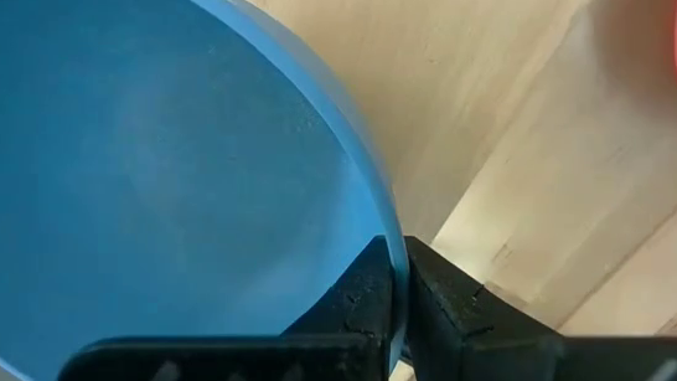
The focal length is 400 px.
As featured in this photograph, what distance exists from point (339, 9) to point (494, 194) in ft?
0.67

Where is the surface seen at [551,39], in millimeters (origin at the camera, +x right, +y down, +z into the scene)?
(67, -48, 122)

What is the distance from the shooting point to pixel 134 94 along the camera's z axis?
0.13 m

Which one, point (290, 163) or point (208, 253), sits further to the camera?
point (208, 253)

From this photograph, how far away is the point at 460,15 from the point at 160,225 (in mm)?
130

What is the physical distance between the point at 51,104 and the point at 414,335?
0.13m

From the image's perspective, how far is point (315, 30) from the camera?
5.76 inches

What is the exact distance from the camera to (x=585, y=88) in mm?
247

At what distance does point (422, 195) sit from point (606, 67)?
17.5 centimetres

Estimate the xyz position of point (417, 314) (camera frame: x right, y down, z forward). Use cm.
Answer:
(1.6, 2.5, 8.2)

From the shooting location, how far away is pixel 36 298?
14.1 centimetres

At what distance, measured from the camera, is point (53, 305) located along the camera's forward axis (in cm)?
14.2

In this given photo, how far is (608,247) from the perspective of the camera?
0.28 m

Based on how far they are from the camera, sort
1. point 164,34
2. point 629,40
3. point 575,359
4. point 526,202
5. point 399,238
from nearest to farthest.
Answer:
point 575,359
point 399,238
point 164,34
point 629,40
point 526,202

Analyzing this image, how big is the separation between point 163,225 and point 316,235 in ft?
0.20

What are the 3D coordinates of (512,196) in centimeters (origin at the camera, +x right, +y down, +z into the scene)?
(12.9, 0.5, 29.0)

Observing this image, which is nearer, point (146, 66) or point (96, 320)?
point (146, 66)

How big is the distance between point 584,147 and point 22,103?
0.29m

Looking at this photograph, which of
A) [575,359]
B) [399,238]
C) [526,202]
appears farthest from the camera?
[526,202]

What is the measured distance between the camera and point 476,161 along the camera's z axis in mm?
145

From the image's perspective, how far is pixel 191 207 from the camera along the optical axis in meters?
0.15

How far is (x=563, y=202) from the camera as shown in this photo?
27.9 centimetres

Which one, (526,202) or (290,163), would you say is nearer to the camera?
(290,163)
